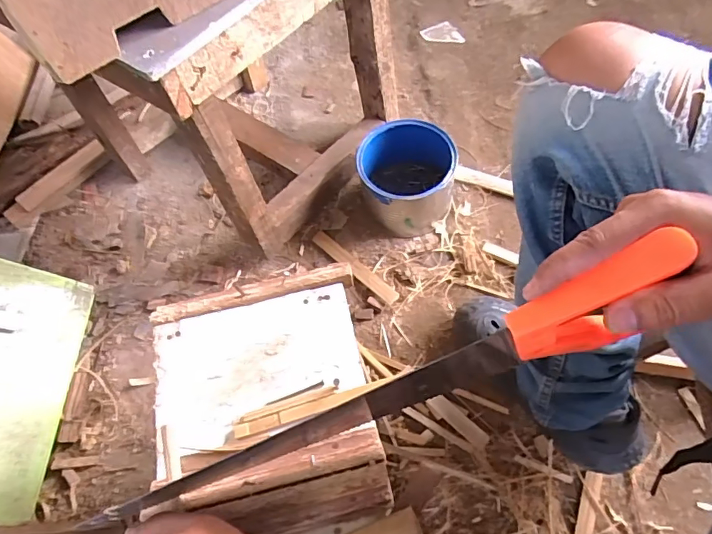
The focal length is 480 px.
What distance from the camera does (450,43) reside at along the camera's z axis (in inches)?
39.89

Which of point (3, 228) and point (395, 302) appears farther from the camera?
point (3, 228)

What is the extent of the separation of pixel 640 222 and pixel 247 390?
0.312 m

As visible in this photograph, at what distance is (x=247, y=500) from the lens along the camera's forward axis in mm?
336

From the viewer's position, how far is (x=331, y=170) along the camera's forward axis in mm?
792

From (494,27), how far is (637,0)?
359mm

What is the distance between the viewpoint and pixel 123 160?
0.854 meters

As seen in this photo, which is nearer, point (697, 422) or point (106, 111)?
point (697, 422)

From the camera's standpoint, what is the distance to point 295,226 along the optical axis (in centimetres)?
80.0

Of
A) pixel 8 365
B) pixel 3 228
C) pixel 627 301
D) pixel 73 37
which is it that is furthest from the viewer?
pixel 3 228

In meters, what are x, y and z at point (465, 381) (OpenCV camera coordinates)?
(0.159, 0.166, 0.690)

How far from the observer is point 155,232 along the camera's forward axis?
0.838 metres

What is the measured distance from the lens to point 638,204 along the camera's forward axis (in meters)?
0.260

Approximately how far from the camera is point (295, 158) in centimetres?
82.2

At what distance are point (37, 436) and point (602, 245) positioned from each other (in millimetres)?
676

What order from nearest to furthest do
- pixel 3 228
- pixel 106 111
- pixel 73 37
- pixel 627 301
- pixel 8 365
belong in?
pixel 627 301 < pixel 73 37 < pixel 8 365 < pixel 106 111 < pixel 3 228

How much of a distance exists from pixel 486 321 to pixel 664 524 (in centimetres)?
32.3

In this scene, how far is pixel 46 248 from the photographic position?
2.745ft

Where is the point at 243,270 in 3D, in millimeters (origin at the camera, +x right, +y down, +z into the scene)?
(-187, 5, 793)

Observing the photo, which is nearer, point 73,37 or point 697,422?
point 73,37

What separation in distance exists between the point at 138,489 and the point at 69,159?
59.8cm

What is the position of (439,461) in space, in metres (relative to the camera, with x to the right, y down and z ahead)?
(0.112, 0.261, 0.637)

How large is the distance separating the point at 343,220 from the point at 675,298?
62.2 cm
